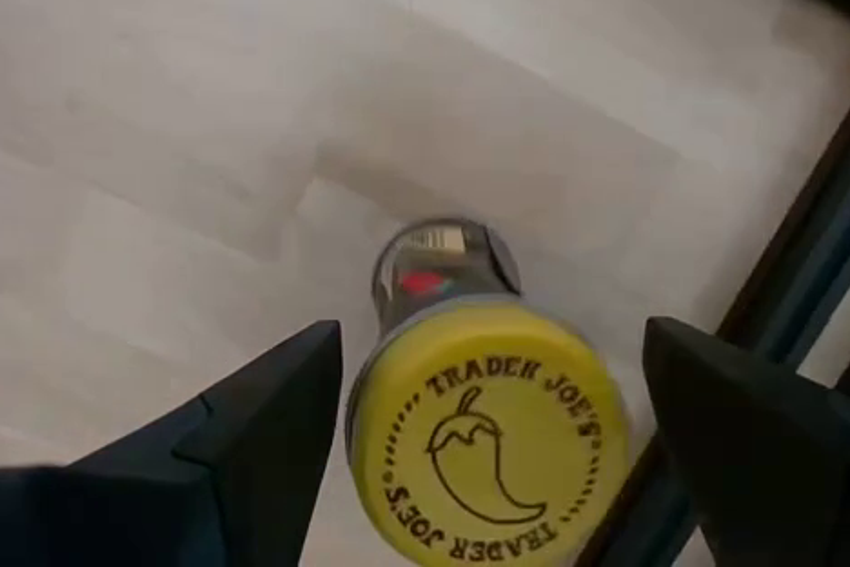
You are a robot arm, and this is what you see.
Prompt: What move do the gripper fingers need, in their own frame, to reach the yellow-lidded spice jar?
Response: 0.2 cm to the left / 0.8 cm down / 1.4 cm back.

